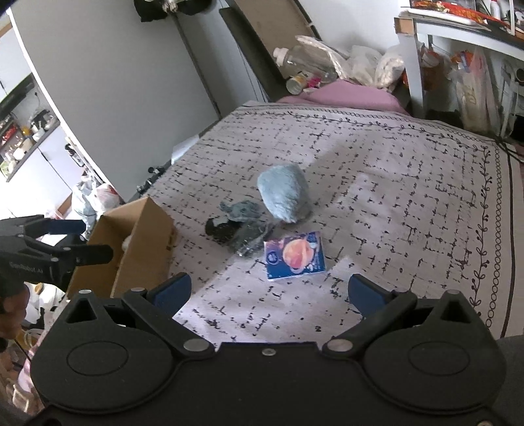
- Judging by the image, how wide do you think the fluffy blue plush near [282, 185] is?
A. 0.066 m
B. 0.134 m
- A
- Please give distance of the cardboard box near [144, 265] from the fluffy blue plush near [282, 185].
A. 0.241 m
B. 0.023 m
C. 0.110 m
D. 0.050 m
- A
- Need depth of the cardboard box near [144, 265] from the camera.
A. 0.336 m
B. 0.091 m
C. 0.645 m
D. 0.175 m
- A
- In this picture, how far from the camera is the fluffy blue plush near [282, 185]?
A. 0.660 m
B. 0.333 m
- B
